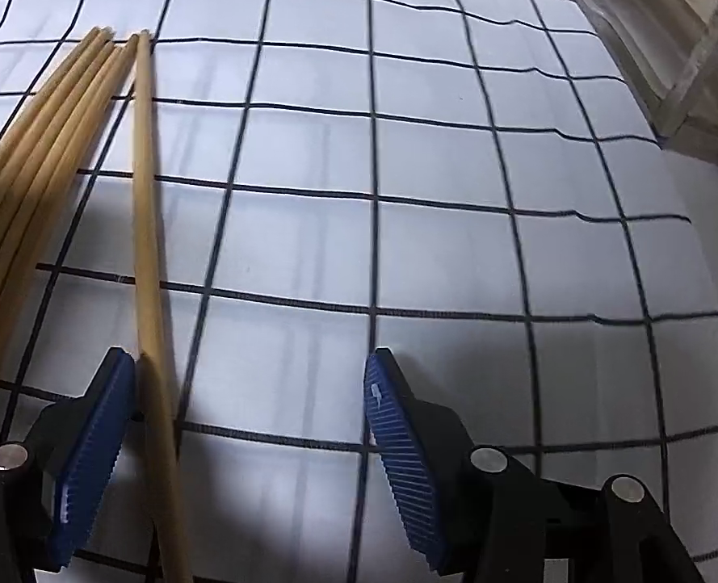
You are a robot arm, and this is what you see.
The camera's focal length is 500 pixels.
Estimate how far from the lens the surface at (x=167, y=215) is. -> 14.5cm
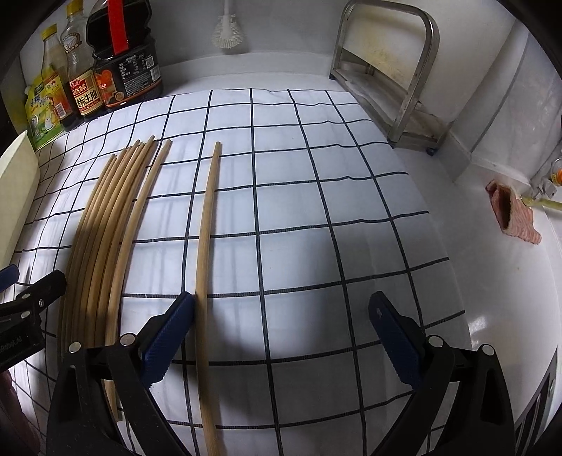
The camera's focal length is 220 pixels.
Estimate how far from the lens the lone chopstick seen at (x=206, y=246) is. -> 13.0cm
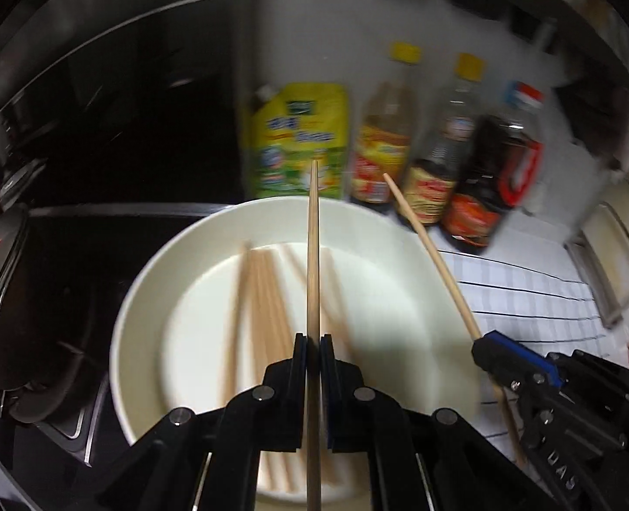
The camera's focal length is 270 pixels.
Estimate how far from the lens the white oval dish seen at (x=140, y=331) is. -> 18.5cm
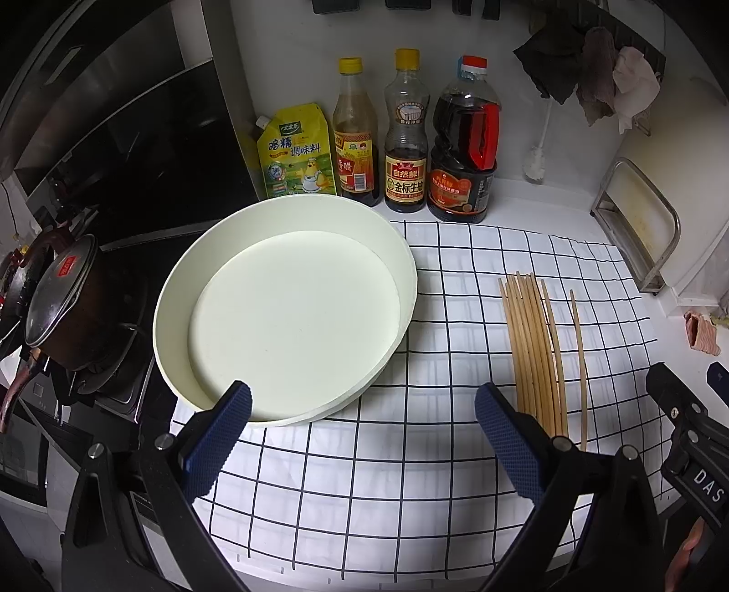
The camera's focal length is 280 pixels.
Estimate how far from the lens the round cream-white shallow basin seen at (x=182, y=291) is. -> 30.2cm
